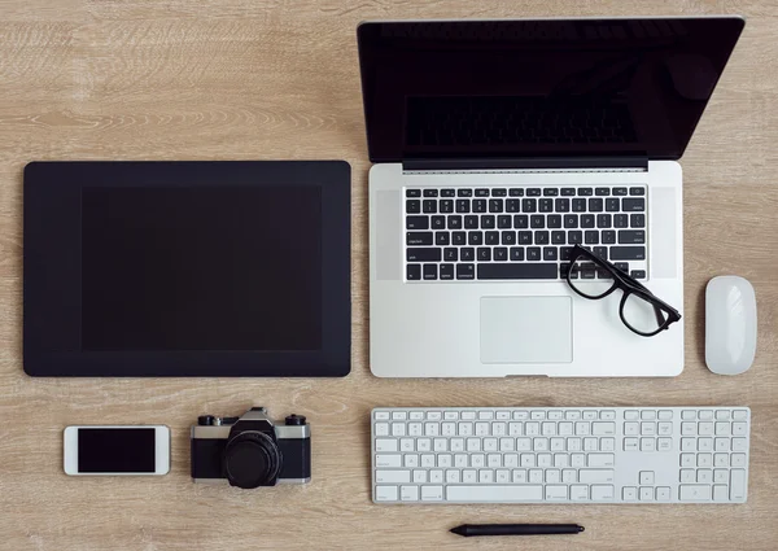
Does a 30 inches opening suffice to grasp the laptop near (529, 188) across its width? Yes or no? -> yes
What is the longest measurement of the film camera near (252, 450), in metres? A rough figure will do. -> 0.13 metres
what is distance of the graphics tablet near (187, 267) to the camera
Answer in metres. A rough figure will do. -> 1.20 metres
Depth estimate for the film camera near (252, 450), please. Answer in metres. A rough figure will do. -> 1.16 metres
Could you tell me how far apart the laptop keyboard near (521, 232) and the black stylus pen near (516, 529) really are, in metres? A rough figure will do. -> 0.34 metres
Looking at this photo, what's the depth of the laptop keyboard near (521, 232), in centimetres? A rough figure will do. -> 120 centimetres
